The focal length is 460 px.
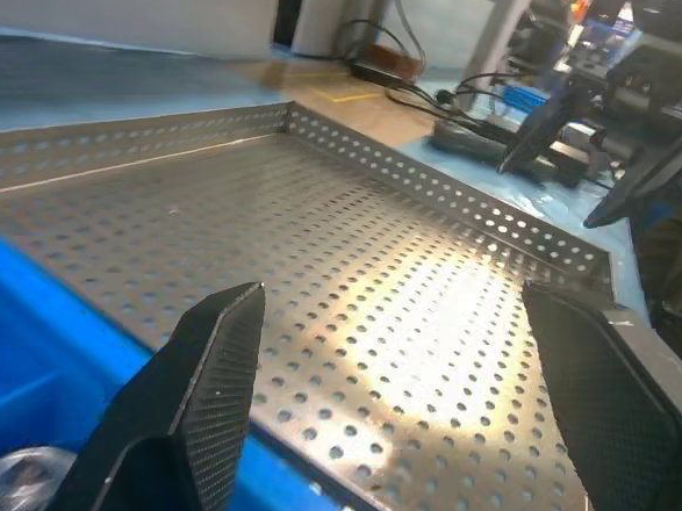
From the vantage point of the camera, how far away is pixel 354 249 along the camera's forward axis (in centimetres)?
37.1

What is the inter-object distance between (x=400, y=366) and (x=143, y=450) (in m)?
0.226

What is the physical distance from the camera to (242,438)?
84 millimetres

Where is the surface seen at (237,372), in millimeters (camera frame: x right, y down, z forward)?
(-19, 21, 83)

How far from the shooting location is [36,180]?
302mm

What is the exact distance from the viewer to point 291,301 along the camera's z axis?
0.290m

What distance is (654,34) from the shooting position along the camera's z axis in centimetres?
26.4

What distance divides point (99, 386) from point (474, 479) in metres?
0.173

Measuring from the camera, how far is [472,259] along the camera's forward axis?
1.393 ft

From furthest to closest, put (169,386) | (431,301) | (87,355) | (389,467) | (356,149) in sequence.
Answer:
(356,149) > (431,301) > (389,467) > (87,355) > (169,386)

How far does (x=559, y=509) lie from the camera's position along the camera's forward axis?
215 millimetres

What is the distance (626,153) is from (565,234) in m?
0.165

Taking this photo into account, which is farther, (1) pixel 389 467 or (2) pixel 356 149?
(2) pixel 356 149

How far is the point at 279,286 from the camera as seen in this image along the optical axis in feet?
0.972

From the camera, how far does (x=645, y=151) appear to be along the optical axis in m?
0.290

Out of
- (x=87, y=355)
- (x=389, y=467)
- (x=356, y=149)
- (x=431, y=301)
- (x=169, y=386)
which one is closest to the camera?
(x=169, y=386)

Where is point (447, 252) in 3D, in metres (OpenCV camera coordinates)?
(0.100, -0.002, 0.423)

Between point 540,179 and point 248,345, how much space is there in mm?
754

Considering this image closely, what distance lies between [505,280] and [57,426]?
355 mm

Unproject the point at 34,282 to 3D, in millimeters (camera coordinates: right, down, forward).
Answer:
(-108, 10, 160)

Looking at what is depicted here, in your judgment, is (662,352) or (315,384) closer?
(662,352)

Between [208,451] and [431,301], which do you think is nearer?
[208,451]

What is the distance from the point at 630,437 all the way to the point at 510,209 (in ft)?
1.436
